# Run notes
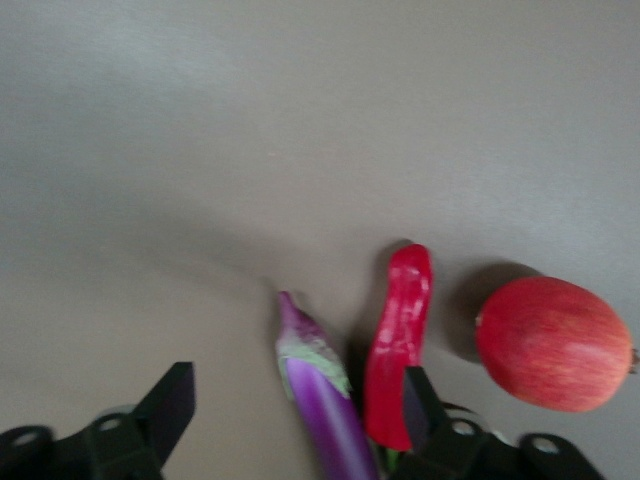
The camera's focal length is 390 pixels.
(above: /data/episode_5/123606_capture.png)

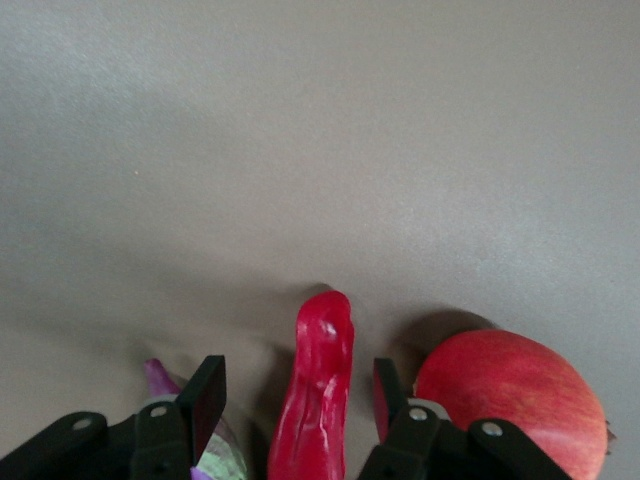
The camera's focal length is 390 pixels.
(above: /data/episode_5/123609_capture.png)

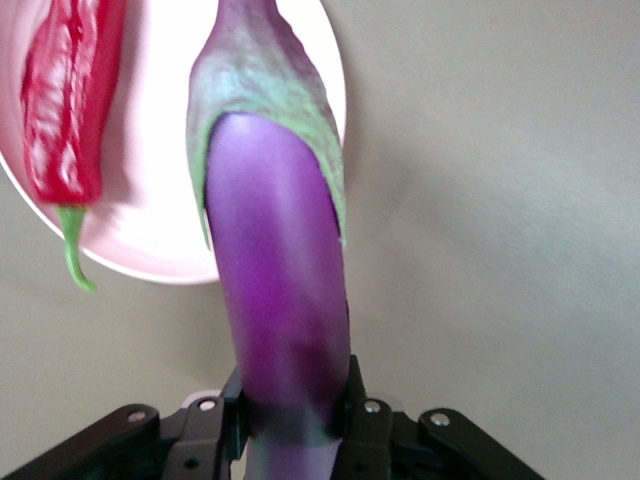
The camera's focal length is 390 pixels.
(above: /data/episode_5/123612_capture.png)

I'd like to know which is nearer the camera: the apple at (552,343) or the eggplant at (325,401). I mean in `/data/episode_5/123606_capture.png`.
apple
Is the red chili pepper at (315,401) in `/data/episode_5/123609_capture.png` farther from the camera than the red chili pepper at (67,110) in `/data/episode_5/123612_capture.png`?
no
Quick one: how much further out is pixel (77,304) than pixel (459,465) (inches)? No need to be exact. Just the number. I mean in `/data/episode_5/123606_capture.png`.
7
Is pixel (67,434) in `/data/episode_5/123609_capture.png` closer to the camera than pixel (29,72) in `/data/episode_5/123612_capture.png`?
yes
